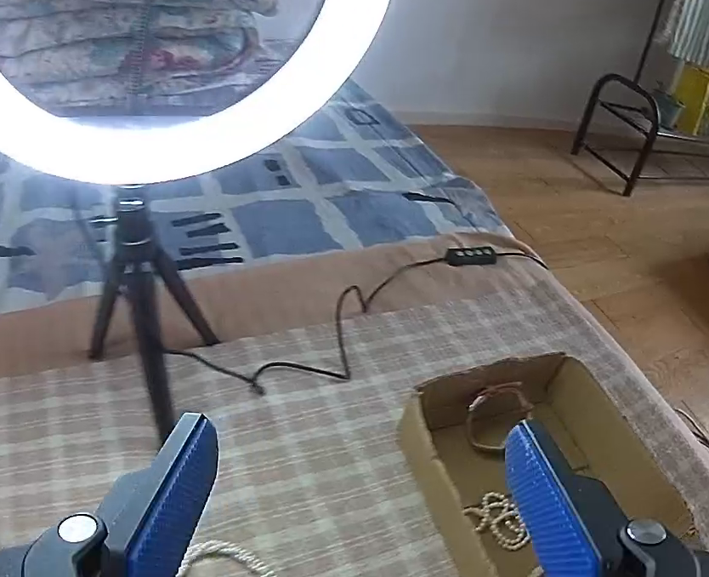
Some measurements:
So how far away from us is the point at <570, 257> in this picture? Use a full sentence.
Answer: Relative to the camera, the point at <570, 257> sits at a depth of 132.3 cm.
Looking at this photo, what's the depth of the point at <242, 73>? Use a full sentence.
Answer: The range from the camera to the point at <242, 73> is 26.5 cm.
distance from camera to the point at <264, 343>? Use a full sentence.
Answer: The camera is separated from the point at <264, 343> by 48.3 cm.
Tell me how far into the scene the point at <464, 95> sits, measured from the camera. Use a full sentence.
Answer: The camera sees the point at <464, 95> at a depth of 183.9 cm.
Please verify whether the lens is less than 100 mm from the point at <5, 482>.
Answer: No.
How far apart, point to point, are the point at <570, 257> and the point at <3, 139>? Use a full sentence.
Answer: The real-world distance between the point at <570, 257> and the point at <3, 139> is approximately 133.7 cm.
